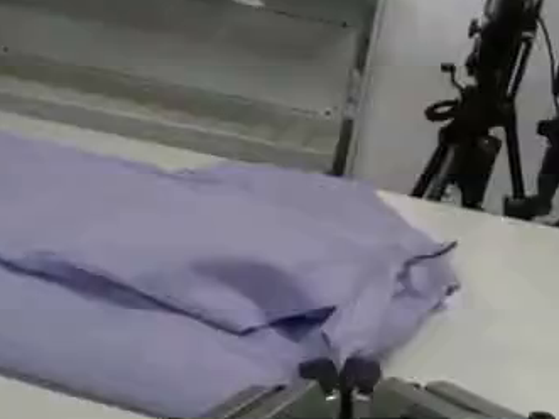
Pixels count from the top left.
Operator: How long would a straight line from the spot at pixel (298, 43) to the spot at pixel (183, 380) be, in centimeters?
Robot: 115.0
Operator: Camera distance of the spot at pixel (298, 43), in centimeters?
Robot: 129.4
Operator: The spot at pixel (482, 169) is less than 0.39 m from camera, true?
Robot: No
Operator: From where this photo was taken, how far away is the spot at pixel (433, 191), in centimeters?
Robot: 104.2
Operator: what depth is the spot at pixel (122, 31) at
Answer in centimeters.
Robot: 136.7
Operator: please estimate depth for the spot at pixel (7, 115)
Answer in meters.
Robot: 0.637
